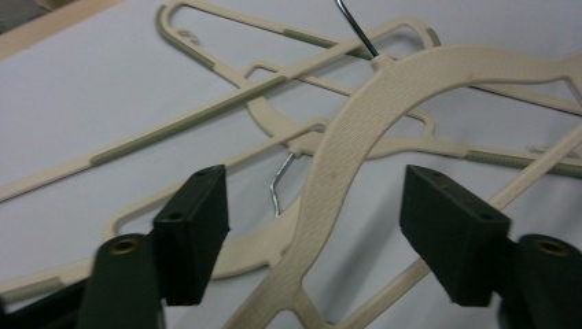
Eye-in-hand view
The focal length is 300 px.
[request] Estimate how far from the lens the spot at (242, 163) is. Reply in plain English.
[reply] That's 7.8 inches.
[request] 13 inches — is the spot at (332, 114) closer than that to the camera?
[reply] yes
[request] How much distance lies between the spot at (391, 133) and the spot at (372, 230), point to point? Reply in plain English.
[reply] Estimated: 3.0 inches.
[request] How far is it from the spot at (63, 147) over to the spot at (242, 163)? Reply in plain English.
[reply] Around 5.1 inches.
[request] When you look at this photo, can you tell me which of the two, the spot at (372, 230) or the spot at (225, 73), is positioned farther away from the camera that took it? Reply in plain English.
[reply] My answer is the spot at (225, 73).
